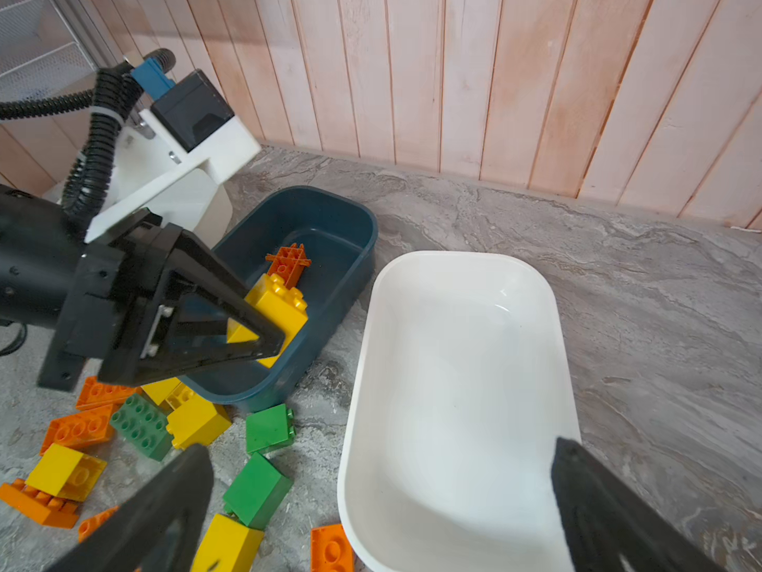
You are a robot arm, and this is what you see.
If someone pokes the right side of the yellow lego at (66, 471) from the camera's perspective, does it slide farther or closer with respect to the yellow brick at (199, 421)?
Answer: farther
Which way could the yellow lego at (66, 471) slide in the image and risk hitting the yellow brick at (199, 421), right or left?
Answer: right
